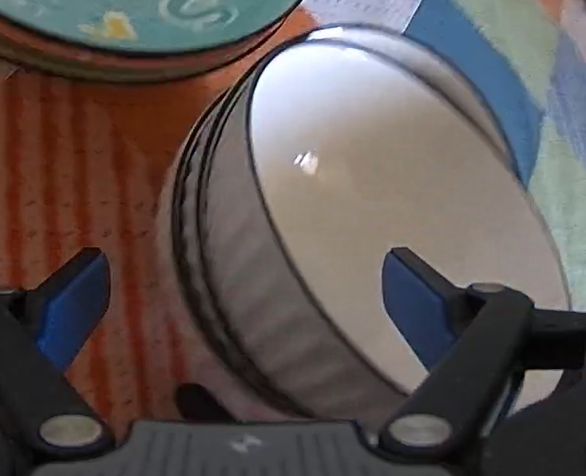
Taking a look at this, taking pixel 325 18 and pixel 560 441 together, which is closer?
pixel 560 441

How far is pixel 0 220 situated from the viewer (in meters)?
0.184

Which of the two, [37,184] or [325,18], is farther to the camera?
[325,18]

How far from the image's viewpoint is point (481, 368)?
3.13 inches

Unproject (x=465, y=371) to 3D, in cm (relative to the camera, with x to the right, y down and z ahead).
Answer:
(2.3, 1.9, 7.9)

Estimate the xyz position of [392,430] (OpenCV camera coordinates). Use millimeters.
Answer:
(12, 23, 67)

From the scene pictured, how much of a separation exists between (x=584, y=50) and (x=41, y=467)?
1.788 ft

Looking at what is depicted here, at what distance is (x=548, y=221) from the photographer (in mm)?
364

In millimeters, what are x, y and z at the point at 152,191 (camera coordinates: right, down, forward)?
(-52, -17, 219)

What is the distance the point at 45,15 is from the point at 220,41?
0.062m

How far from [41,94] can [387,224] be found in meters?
0.132

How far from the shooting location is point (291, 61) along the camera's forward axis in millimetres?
158

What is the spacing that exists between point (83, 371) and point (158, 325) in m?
0.032

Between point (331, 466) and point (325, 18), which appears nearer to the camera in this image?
point (331, 466)

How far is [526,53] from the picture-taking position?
40.7cm

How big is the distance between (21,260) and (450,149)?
0.464 ft

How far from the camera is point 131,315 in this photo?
0.203m

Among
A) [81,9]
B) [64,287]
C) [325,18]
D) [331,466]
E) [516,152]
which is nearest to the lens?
[331,466]

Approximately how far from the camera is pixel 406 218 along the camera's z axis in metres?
0.173

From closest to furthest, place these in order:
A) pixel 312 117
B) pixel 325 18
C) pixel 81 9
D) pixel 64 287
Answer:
pixel 64 287, pixel 312 117, pixel 81 9, pixel 325 18

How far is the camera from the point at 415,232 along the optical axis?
17.3 cm

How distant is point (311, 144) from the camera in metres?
0.167

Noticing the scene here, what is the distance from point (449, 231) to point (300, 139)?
51 millimetres
